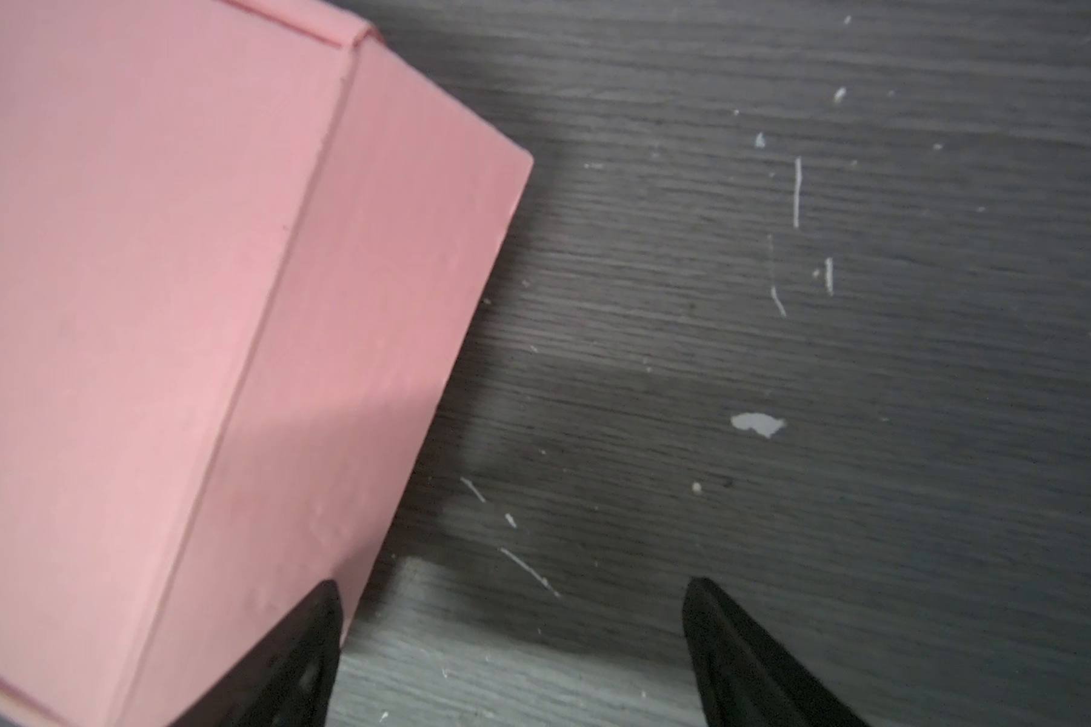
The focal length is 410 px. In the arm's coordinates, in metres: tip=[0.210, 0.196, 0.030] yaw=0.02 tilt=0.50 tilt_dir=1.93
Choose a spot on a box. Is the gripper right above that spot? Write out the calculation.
Box: at (237, 205)
Spot straight below the gripper: (525, 557)
Offset right in the picture ≈ -0.047 m
Offset up in the picture ≈ 0.079 m
Picture right, in the arm's axes = (cos(yaw), sin(yaw)) = (cos(0.02), sin(0.02)) = (1.000, 0.020)
Picture up, in the arm's axes = (-sin(yaw), cos(yaw)) = (-0.020, 1.000)
Move = offset right · picture right + offset up · picture up = -0.047 · (1.000, 0.020) + 0.079 · (-0.020, 1.000) = (-0.049, 0.078) m
Target = tip + move = (0.210, 0.196) + (-0.049, 0.078) = (0.161, 0.274) m
Distance to move = √((-0.049)² + 0.078²) = 0.092 m
Lined up (within 0.02 m)? 0.092 ≥ 0.02, so no
